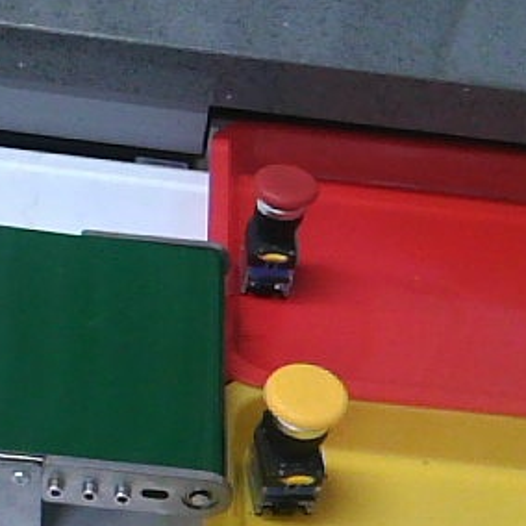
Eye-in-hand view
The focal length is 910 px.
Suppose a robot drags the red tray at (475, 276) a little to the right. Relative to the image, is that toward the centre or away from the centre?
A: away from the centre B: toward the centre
A
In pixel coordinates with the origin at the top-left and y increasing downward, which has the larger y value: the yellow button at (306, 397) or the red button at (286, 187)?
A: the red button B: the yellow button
B
